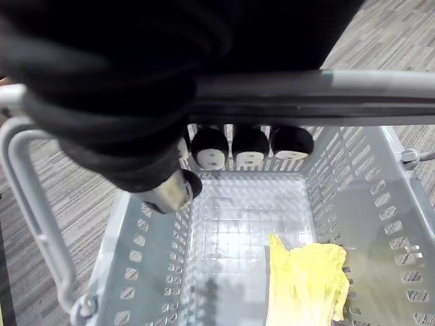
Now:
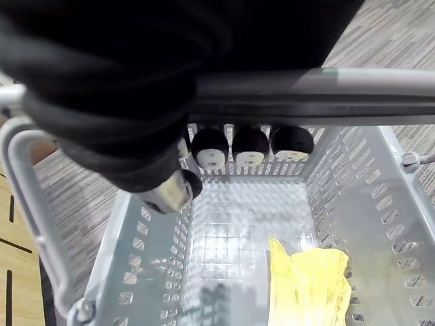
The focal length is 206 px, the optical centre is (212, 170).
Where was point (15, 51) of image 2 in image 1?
on the gripper
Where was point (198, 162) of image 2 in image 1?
on the gripper
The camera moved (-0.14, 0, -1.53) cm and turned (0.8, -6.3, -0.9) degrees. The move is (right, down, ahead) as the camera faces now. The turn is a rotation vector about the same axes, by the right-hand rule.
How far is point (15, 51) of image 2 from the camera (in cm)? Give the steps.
Same point in image 1: it moves with the camera, so can't triangulate
Estimated depth ≈ 4.0 cm
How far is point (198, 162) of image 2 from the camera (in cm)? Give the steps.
Same point in image 1: it moves with the camera, so can't triangulate
Estimated depth ≈ 11.0 cm
